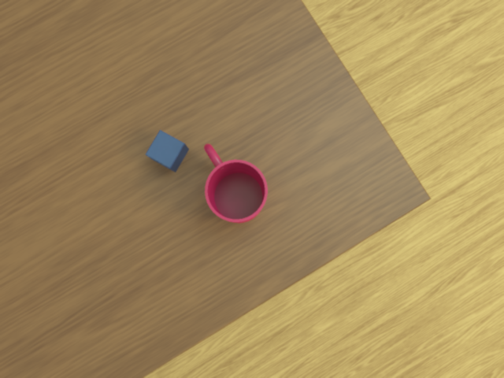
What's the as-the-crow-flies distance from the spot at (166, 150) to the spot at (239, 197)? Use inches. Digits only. 4.4
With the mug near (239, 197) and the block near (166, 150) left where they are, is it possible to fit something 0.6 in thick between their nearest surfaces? Yep.
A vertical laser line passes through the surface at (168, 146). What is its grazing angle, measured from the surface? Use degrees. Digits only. 90
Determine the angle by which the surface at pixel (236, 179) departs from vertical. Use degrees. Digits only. 90
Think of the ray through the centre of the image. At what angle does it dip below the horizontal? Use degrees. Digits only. 84
